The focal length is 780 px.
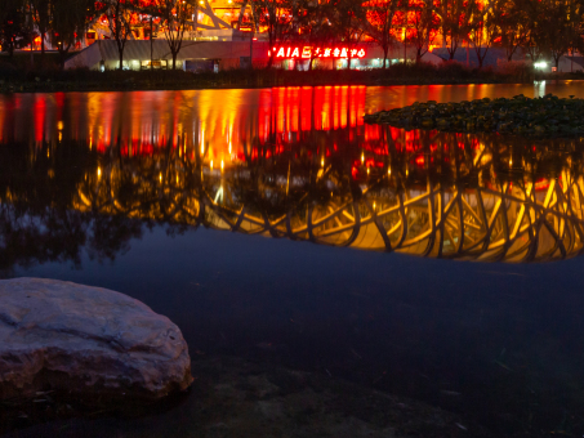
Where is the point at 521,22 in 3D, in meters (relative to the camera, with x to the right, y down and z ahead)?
(14.20, -12.28, 48.88)

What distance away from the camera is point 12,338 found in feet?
11.6

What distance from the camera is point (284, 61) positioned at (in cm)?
4853

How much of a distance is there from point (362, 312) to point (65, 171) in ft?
19.0

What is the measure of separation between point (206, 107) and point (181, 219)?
1460 cm

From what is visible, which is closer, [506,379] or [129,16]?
[506,379]

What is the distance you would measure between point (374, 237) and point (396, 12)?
4460 cm

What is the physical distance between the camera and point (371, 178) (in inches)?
369

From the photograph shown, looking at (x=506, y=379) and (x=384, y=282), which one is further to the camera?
(x=384, y=282)

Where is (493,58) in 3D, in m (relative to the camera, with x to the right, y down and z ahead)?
(15.09, -12.18, 59.40)

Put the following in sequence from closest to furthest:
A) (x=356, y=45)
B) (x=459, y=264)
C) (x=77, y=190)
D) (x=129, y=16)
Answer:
(x=459, y=264) < (x=77, y=190) < (x=129, y=16) < (x=356, y=45)

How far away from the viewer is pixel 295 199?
26.3ft

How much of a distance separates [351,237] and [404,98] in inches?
903

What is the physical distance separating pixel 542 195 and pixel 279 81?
2831 centimetres

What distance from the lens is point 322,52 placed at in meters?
49.3

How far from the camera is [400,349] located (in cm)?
419

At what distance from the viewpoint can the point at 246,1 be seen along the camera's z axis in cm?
4507

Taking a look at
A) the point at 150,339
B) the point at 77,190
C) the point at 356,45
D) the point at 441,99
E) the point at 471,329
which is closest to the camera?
the point at 150,339

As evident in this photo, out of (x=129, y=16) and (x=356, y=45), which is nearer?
(x=129, y=16)

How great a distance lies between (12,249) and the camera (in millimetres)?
5731

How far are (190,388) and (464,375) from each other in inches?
52.2

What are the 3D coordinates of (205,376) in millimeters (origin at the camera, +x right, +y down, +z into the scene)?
(-422, 753, 3822)

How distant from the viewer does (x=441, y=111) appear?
1673 centimetres
